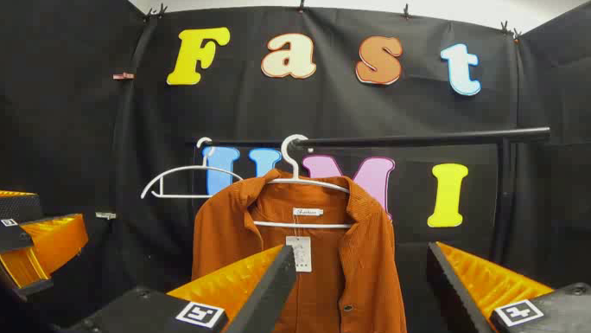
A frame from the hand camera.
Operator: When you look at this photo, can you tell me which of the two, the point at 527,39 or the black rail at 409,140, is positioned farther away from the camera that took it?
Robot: the point at 527,39
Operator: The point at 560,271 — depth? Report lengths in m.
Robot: roughly 0.642 metres
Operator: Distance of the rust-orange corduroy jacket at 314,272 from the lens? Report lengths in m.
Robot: roughly 0.545 metres
